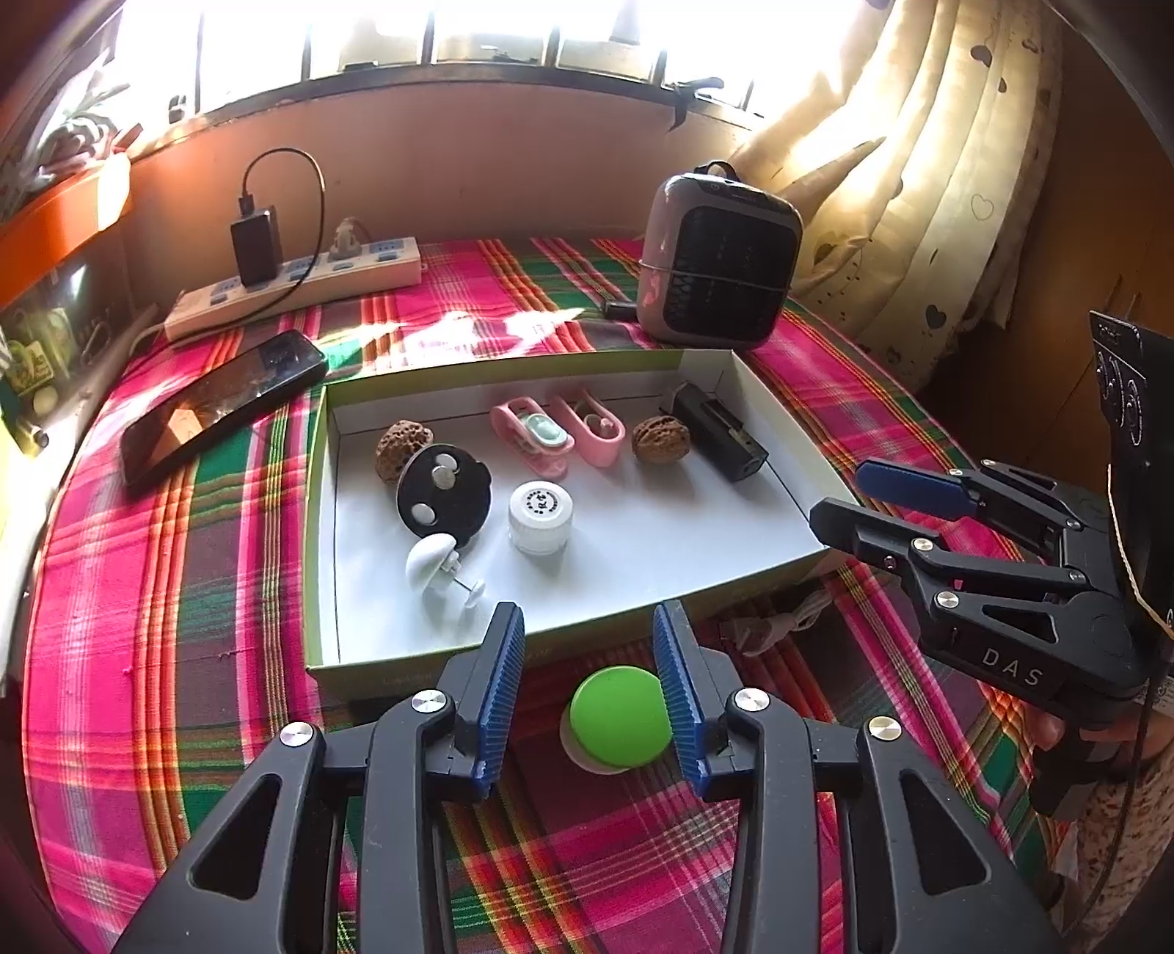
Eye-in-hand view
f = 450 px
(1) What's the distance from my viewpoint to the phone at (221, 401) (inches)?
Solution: ~8.2 inches
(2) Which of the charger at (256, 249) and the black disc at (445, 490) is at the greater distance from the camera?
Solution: the charger
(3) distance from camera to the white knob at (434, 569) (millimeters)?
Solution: ~155 millimeters
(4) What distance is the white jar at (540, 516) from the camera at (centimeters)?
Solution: ~18.2 centimeters
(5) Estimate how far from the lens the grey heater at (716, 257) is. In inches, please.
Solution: ~10.7 inches
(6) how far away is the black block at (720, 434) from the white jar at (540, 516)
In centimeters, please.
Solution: ~11.2 centimeters
